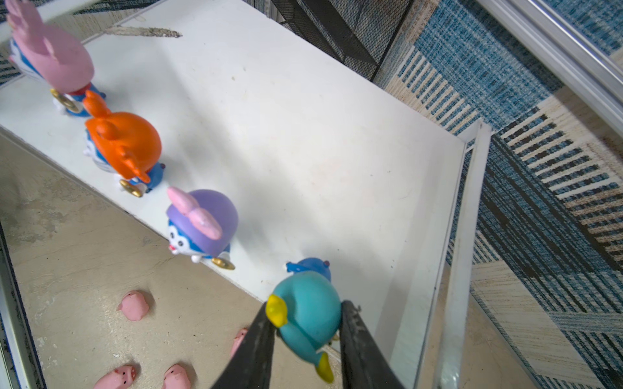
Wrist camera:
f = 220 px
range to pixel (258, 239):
13cm
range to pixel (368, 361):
6cm
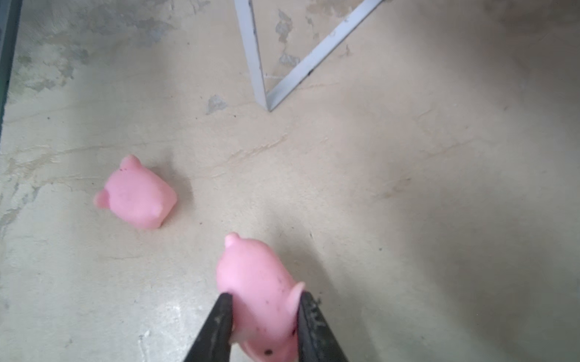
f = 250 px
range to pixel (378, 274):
14cm
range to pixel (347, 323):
13cm
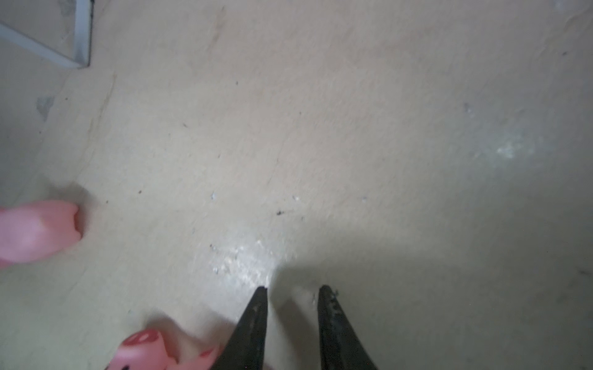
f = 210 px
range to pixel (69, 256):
13cm
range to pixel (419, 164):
9cm
